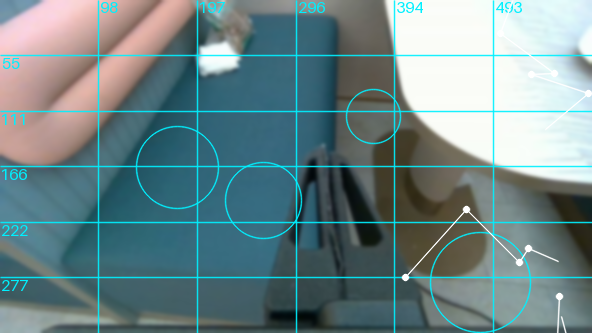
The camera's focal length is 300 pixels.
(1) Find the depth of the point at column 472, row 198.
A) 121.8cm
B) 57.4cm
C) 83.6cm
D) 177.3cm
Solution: A)
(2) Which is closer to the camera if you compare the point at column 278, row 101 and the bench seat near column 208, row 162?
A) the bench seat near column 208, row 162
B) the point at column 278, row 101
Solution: A)
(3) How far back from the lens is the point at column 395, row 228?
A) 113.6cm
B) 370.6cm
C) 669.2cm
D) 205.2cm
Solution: A)
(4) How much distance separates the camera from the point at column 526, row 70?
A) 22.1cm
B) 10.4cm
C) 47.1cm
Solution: C)
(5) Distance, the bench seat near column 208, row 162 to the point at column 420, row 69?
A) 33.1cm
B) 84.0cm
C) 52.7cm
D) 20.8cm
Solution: C)
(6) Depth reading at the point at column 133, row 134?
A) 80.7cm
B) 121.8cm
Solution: A)
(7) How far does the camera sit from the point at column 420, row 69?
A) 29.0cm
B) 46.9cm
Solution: B)
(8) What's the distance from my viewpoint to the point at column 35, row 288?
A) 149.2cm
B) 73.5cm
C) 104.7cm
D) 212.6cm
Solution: B)
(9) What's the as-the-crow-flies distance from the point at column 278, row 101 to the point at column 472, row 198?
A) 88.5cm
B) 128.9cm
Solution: A)
